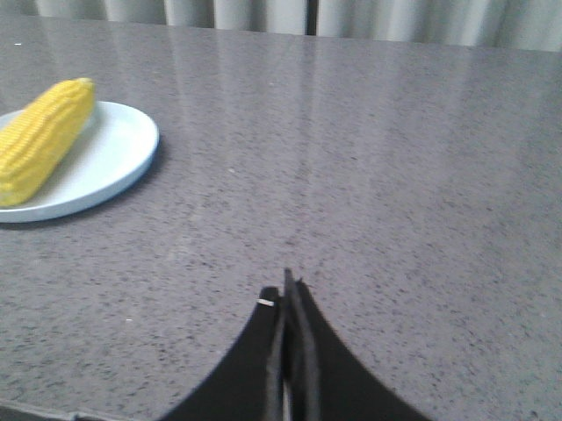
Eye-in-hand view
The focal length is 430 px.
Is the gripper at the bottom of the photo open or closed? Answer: The gripper appears to be closed.
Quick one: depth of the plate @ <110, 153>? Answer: 0.416 m.
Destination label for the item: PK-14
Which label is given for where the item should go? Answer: PK-14
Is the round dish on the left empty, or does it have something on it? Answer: It has something on it
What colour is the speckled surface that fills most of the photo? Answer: Grey
